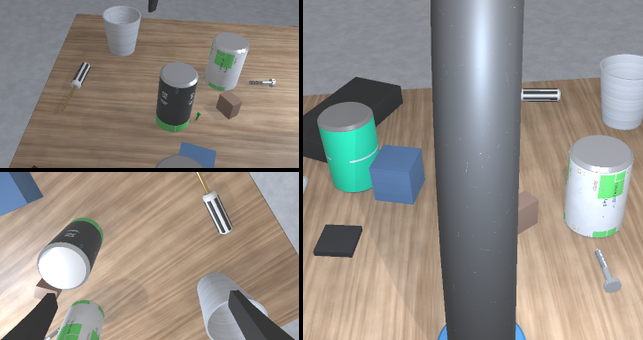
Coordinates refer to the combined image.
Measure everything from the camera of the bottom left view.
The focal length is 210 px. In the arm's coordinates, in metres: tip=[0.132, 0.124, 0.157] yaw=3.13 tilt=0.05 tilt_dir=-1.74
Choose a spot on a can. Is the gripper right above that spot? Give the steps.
Can: at (71, 254)
Going straight down, the gripper lands at: (138, 211)
Error right in the picture: about -0.081 m
Error up in the picture: about -0.020 m
Picture right, in the arm's axes = (cos(yaw), sin(yaw)) = (cos(3.13), sin(3.13)) = (-1.000, 0.012)
Picture up, in the arm's axes = (-sin(yaw), cos(yaw)) = (-0.012, -1.000)
Move = error right * picture right + error up * picture up = -0.081 * (-1.000, 0.012) + (-0.020) * (-0.012, -1.000) = (0.081, 0.019) m
New position = tip + move = (0.132, 0.124) + (0.081, 0.019) = (0.213, 0.143) m
Distance to move = sqrt(0.081^2 + 0.019^2) = 0.083 m
Lined up (within 0.02 m)? 0.083 >= 0.02, so no
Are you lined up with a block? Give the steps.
Block: at (45, 288)
Going straight down, the gripper lands at: (138, 211)
Error right in the picture: about -0.164 m
Error up in the picture: about -0.122 m
Picture right, in the arm's axes = (cos(yaw), sin(yaw)) = (cos(3.13), sin(3.13)) = (-1.000, 0.012)
Picture up, in the arm's axes = (-sin(yaw), cos(yaw)) = (-0.012, -1.000)
Move = error right * picture right + error up * picture up = -0.164 * (-1.000, 0.012) + (-0.122) * (-0.012, -1.000) = (0.165, 0.120) m
New position = tip + move = (0.132, 0.124) + (0.165, 0.120) = (0.297, 0.244) m
Distance to move = sqrt(0.165^2 + 0.120^2) = 0.204 m
Lined up (within 0.02 m)? 0.204 >= 0.02, so no
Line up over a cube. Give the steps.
Cube: at (7, 189)
Going straight down, the gripper lands at: (138, 211)
Error right in the picture: about -0.180 m
Error up in the picture: about 0.050 m
Picture right, in the arm's axes = (cos(yaw), sin(yaw)) = (cos(3.13), sin(3.13)) = (-1.000, 0.012)
Picture up, in the arm's axes = (-sin(yaw), cos(yaw)) = (-0.012, -1.000)
Move = error right * picture right + error up * picture up = -0.180 * (-1.000, 0.012) + 0.050 * (-0.012, -1.000) = (0.179, -0.052) m
New position = tip + move = (0.132, 0.124) + (0.179, -0.052) = (0.311, 0.072) m
Distance to move = sqrt(0.179^2 + (-0.052)^2) = 0.186 m
Already lined up (within 0.02 m)? 0.186 >= 0.02, so no
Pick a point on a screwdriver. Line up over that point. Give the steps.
Screwdriver: at (213, 202)
Going straight down, the gripper lands at: (138, 211)
Error right in the picture: about 0.117 m
Error up in the picture: about 0.015 m
Picture right, in the arm's axes = (cos(yaw), sin(yaw)) = (cos(3.13), sin(3.13)) = (-1.000, 0.012)
Picture up, in the arm's axes = (-sin(yaw), cos(yaw)) = (-0.012, -1.000)
Move = error right * picture right + error up * picture up = 0.117 * (-1.000, 0.012) + 0.015 * (-0.012, -1.000) = (-0.117, -0.014) m
New position = tip + move = (0.132, 0.124) + (-0.117, -0.014) = (0.015, 0.110) m
Distance to move = sqrt((-0.117)^2 + (-0.014)^2) = 0.118 m
Already lined up (within 0.02 m)? 0.118 >= 0.02, so no
